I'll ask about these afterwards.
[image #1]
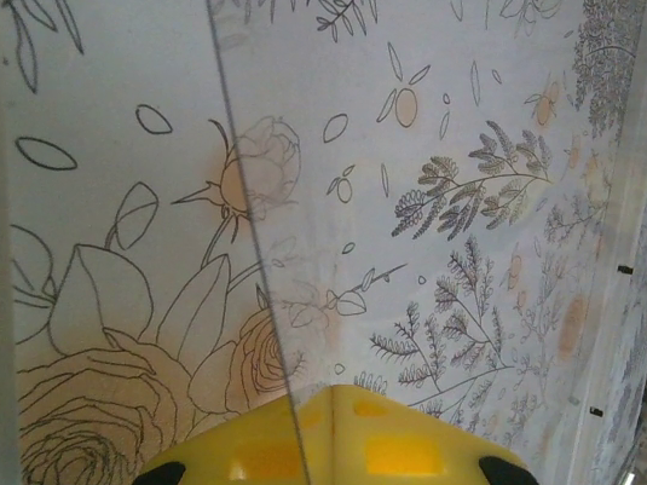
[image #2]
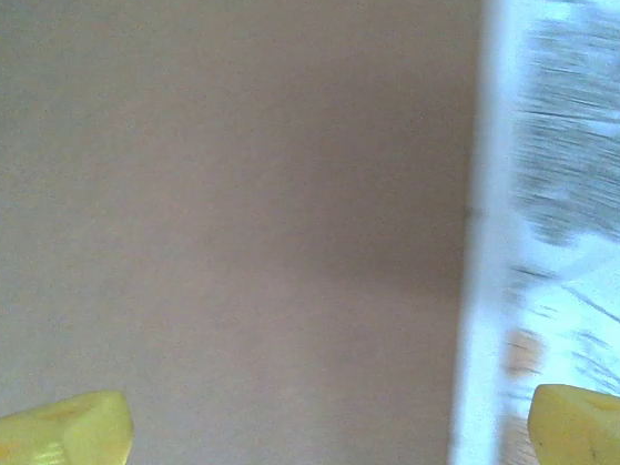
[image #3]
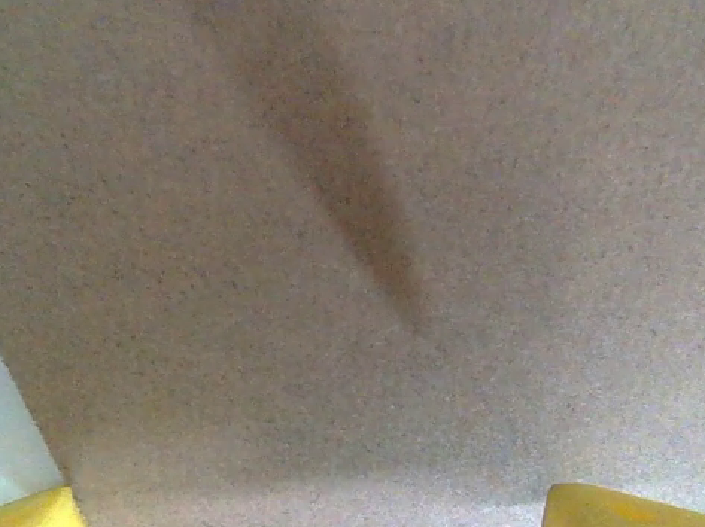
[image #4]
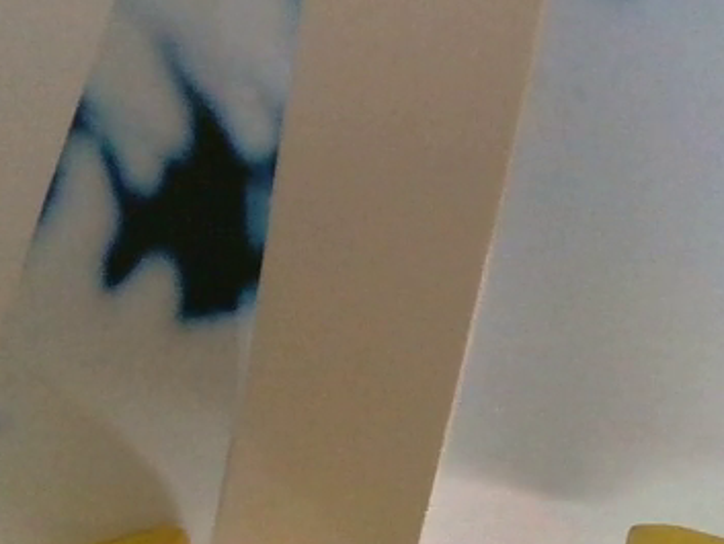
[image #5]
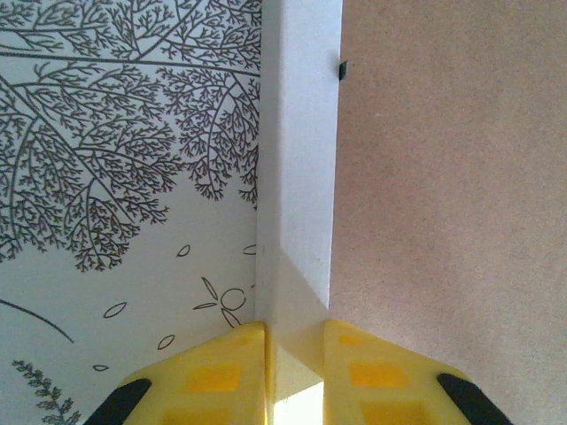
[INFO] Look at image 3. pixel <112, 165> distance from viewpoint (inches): 3.5
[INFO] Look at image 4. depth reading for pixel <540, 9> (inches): 3.5
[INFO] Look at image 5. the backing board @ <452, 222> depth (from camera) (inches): 4.7
